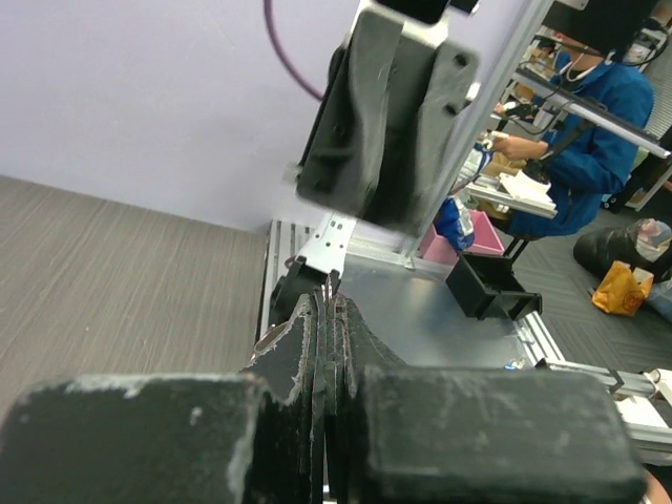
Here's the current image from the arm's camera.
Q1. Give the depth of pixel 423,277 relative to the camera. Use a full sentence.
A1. The camera is separated from pixel 423,277 by 0.863 m.

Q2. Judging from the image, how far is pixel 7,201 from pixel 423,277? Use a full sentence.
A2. Taking depth into account, pixel 7,201 and pixel 423,277 are 0.756 m apart.

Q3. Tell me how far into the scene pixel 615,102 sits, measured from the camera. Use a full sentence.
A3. The estimated depth of pixel 615,102 from the camera is 1.220 m.

